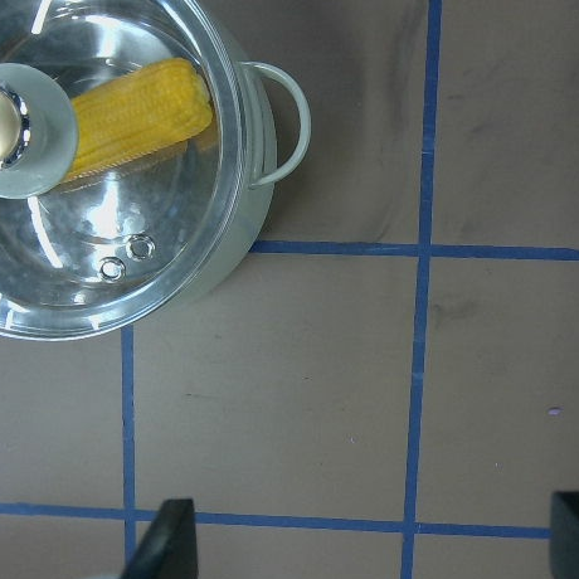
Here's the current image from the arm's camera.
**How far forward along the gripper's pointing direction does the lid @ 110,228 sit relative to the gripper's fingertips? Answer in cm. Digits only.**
27.3

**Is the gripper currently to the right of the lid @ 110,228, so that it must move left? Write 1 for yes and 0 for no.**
1

